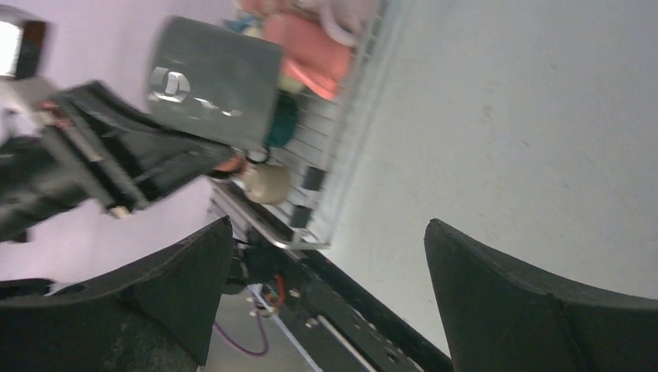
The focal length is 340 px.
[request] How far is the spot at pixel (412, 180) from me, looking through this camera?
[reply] ~16.6 inches
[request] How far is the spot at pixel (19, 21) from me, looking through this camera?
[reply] ~8.3 inches
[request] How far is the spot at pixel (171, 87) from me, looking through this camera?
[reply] ~9.4 inches
